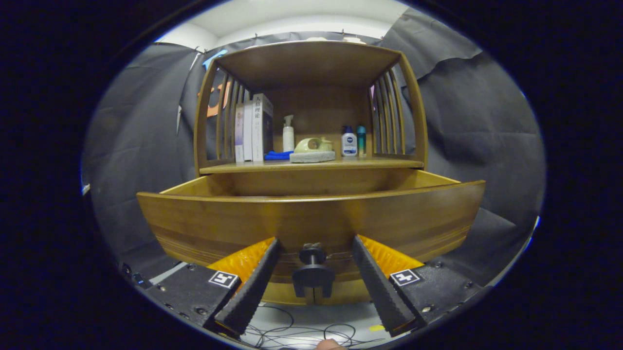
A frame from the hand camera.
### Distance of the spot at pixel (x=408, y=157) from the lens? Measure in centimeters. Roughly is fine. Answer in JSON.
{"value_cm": 38}

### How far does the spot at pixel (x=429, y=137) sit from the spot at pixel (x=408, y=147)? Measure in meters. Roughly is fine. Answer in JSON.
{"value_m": 0.19}

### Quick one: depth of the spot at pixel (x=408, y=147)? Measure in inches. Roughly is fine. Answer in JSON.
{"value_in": 38}

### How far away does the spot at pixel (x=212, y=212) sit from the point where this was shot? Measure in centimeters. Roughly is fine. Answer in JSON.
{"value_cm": 13}

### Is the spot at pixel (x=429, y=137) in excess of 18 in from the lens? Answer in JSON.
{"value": true}

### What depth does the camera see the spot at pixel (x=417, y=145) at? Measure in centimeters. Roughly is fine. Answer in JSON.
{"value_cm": 33}

